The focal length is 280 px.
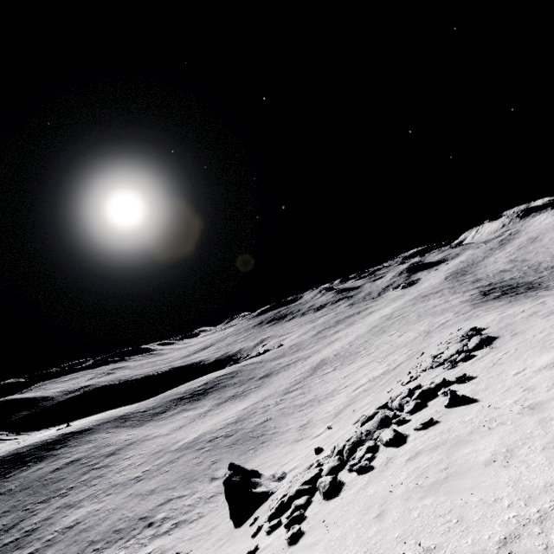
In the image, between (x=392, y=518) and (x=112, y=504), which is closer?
(x=392, y=518)

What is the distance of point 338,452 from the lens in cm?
1203

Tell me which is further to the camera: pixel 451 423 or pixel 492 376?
pixel 492 376

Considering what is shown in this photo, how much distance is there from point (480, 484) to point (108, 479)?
37.6 meters

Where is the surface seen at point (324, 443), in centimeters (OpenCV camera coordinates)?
(305, 1076, 1789)

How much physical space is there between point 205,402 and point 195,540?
43.4m

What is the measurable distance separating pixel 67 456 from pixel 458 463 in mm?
56151

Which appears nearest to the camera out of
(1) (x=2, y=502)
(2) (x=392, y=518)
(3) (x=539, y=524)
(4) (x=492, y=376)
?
(3) (x=539, y=524)

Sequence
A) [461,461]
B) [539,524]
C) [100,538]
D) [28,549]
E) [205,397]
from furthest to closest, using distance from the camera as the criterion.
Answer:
1. [205,397]
2. [28,549]
3. [100,538]
4. [461,461]
5. [539,524]

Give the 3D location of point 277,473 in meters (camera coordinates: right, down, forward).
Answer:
(0.03, 11.87, 16.70)

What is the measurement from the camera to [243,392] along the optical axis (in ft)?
175

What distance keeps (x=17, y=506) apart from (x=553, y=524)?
4826 cm

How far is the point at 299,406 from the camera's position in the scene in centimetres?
3017

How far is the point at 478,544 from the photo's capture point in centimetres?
412

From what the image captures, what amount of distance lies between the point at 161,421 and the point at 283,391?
2638 cm

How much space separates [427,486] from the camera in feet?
20.4

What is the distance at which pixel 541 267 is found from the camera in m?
55.9

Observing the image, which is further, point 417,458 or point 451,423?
point 451,423

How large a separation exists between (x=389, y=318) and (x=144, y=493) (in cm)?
4859

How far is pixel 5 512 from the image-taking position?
3078 cm

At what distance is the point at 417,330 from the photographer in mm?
36438

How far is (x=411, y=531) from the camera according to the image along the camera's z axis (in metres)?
5.12

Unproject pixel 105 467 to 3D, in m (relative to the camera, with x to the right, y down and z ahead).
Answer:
(-21.03, 23.36, 33.91)
